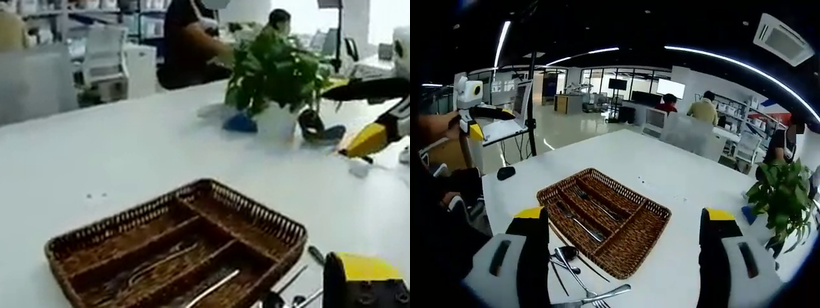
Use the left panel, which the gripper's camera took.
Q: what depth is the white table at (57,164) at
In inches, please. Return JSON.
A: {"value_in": 27.8}
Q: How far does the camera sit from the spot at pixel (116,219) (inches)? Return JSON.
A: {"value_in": 19.7}
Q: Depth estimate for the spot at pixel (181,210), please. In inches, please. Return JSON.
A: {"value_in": 22.1}
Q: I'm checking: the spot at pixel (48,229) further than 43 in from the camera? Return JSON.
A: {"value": false}
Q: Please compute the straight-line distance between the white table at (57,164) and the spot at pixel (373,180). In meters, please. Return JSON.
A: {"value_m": 0.814}
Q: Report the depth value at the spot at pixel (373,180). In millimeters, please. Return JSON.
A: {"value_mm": 716}
